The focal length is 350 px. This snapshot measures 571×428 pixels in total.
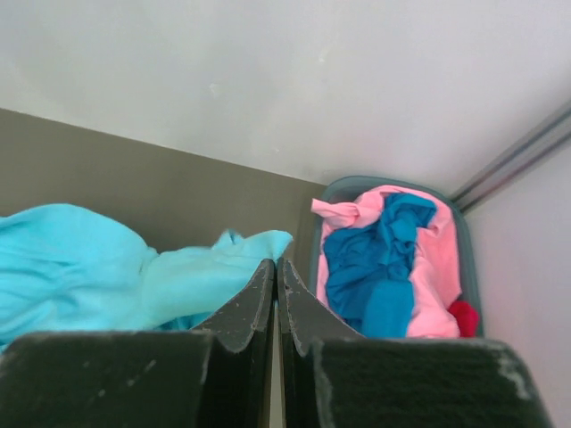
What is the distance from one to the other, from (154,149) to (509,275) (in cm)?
58.7

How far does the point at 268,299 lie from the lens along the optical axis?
0.320 feet

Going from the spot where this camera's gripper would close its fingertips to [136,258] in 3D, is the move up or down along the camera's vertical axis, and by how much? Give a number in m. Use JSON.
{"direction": "down", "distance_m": 0.037}

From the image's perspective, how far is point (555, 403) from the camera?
364 mm

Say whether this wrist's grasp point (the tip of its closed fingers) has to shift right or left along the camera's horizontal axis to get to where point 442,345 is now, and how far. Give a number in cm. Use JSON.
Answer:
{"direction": "right", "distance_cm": 1.9}

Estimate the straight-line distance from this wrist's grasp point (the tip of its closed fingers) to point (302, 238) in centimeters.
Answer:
44.3

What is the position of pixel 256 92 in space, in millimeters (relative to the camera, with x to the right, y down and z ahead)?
(-39, -169, 473)

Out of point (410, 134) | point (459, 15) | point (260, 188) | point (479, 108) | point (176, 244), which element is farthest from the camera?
point (260, 188)

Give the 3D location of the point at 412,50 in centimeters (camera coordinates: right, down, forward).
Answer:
(14.0, -18.3, 38.1)

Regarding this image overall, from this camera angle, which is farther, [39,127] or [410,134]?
[39,127]

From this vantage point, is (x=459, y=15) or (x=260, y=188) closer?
(x=459, y=15)

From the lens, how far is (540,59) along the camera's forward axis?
1.202ft

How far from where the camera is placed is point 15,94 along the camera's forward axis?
563mm

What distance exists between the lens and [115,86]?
0.506 meters

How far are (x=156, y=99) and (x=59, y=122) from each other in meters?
0.223

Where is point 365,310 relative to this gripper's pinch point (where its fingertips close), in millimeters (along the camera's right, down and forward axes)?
(107, 101, 303)

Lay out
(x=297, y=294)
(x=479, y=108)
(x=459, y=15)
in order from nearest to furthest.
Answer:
(x=297, y=294) < (x=459, y=15) < (x=479, y=108)

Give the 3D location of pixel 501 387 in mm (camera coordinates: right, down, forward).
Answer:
(19, 15, 31)

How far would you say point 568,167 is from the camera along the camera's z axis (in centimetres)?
41.2

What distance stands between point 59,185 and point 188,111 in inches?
9.68

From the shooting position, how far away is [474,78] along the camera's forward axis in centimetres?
39.9

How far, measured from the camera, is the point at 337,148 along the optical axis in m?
0.548

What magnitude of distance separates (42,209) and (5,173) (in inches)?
6.50

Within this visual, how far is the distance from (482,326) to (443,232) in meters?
0.146

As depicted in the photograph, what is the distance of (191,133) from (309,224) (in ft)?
0.816

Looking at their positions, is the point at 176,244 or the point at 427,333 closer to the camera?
the point at 427,333

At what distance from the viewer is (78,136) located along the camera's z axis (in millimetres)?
601
